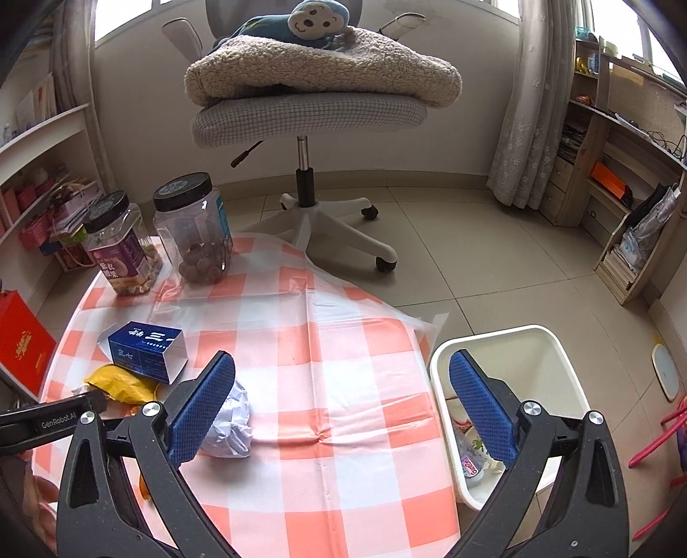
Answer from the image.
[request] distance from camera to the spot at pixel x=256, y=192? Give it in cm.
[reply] 120.0 cm
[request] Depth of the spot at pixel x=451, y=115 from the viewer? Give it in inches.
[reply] 40.9 in
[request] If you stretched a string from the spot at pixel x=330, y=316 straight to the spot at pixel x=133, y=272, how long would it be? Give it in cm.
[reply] 33.5 cm
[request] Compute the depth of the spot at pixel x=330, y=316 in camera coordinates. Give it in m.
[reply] 0.342 m
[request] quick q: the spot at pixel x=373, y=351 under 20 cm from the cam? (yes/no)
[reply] no
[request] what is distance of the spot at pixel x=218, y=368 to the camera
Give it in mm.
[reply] 93 mm
